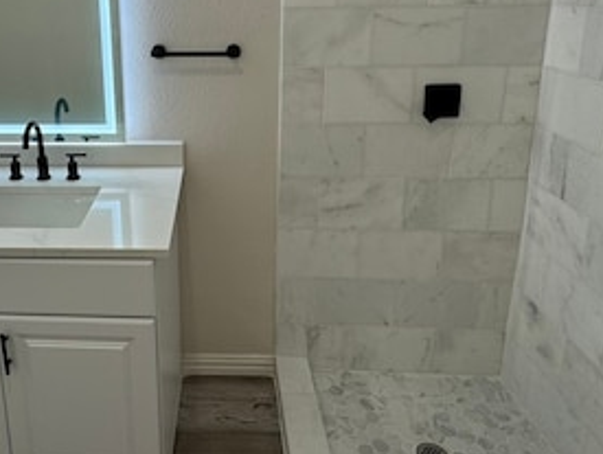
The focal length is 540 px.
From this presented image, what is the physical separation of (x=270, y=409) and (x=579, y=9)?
5.84 feet

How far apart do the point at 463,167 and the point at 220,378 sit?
129 cm

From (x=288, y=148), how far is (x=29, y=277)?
997 mm

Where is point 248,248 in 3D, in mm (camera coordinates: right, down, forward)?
(-228, 69, 2213)

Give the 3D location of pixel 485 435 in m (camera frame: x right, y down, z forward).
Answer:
(0.59, 0.68, 2.27)

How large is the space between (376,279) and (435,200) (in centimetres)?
38

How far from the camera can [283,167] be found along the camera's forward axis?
204 centimetres

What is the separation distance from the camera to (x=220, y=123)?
1983 millimetres

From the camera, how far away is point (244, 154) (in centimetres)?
205

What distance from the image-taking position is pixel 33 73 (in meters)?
1.83

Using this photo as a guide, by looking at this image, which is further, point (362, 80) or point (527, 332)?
point (527, 332)

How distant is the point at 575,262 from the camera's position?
1.98 m

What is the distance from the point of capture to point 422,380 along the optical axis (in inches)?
97.7

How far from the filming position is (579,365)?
6.69 ft

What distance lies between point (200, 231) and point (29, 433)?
88 cm

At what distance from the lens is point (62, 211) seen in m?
1.88

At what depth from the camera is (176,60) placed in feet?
6.10

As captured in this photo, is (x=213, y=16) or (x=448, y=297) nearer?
(x=213, y=16)

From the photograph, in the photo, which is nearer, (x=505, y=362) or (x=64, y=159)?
(x=64, y=159)

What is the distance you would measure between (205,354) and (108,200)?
2.96 feet

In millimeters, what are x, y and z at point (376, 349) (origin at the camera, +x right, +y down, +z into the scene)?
(258, 453, 2437)
